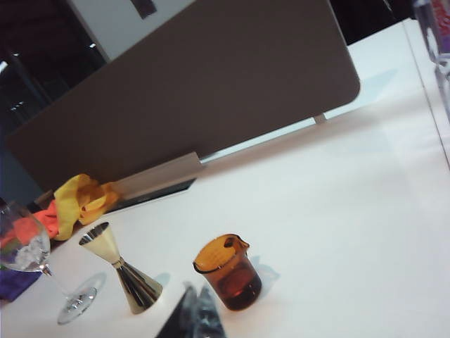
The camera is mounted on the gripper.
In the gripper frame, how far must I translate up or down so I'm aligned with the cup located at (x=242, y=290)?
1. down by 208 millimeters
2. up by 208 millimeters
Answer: 1
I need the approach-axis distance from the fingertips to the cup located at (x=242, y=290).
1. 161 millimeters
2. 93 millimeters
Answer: 1
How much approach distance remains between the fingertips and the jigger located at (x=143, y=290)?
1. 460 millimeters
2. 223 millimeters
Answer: 2
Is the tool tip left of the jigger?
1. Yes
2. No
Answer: 2
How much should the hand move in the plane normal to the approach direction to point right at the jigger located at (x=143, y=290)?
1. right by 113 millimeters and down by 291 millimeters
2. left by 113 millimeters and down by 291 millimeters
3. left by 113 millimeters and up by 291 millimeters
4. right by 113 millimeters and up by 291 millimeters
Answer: 2
